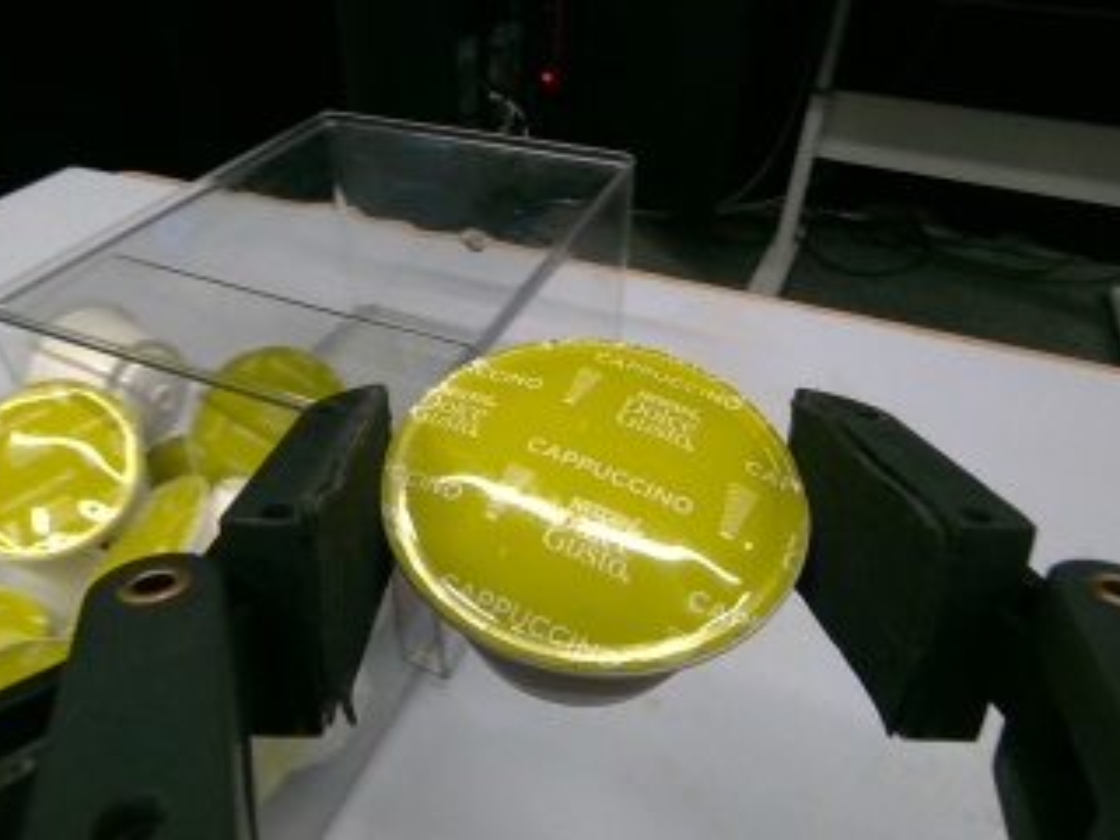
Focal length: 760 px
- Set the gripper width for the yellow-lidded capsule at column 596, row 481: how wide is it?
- roughly 5 centimetres
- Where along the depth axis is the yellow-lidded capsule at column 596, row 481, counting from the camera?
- Roughly 8 centimetres from the viewpoint.
